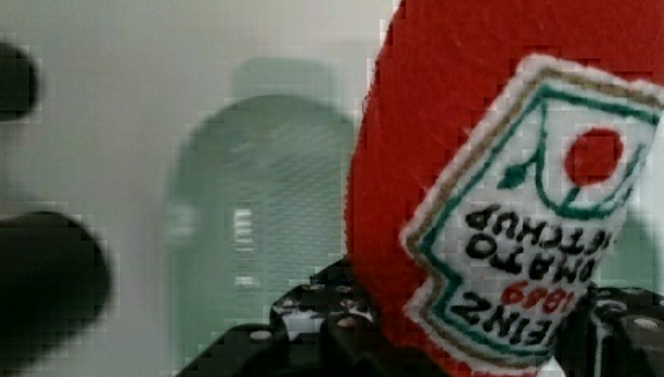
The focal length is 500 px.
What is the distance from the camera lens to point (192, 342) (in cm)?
36.0

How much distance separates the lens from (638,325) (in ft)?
0.356

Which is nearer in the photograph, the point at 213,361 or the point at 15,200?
the point at 213,361

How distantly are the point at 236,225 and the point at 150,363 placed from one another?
0.114m

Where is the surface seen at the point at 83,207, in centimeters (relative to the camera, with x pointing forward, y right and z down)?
(35.3, -17.2, 1.3)

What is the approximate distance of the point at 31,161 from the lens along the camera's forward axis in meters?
0.352

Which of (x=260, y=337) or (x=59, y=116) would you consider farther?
(x=59, y=116)

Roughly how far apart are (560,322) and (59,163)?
0.340 m

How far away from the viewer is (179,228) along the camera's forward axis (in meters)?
0.357

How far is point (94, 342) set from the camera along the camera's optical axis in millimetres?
357

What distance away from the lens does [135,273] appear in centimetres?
35.6

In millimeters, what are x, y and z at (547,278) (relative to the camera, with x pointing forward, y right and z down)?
(113, 49, 20)

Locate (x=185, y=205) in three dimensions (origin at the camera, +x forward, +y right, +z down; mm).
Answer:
(357, -103, 12)

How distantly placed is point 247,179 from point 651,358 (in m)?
0.300

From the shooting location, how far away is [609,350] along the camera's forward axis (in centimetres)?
11.3

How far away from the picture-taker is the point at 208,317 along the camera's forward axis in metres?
0.359

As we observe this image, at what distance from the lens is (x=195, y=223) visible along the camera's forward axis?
14.10 inches

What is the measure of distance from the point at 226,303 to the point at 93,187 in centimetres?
12.3

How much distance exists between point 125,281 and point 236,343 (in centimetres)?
28.5

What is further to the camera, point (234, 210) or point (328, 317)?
point (234, 210)
